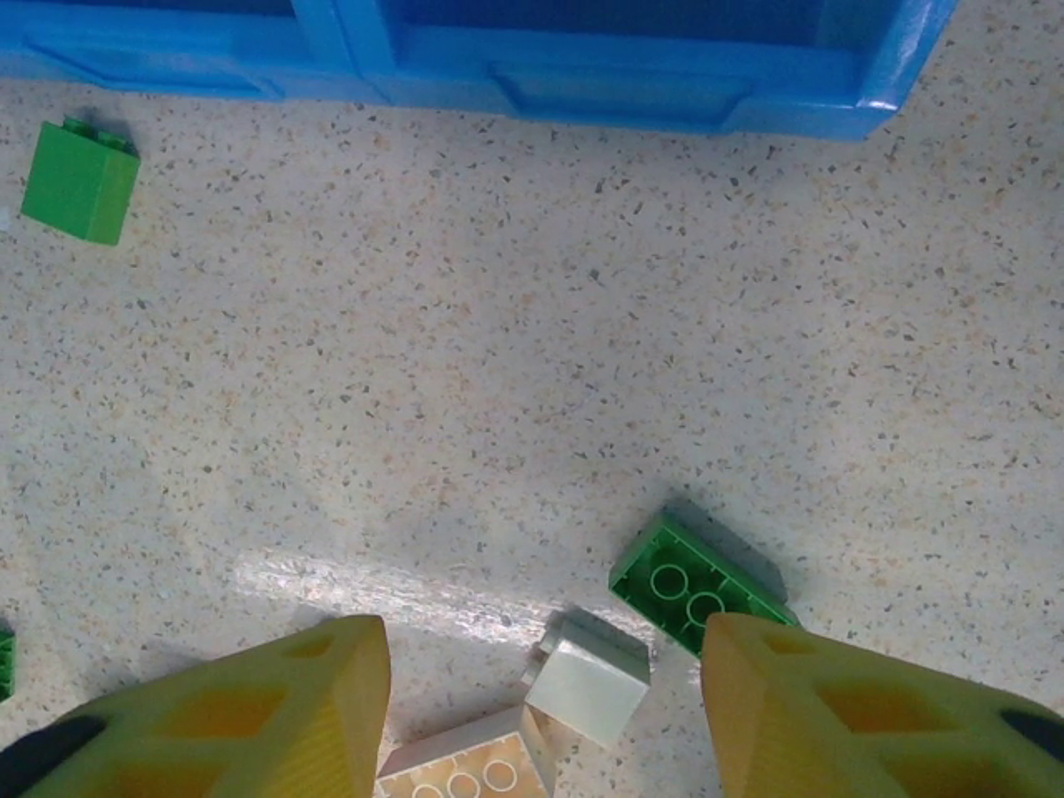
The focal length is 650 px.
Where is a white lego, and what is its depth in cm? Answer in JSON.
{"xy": [496, 755], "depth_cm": 24.9}
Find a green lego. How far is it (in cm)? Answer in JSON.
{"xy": [83, 173], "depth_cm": 25.1}
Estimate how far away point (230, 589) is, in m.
0.281
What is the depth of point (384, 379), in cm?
25.9
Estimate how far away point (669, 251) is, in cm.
23.8
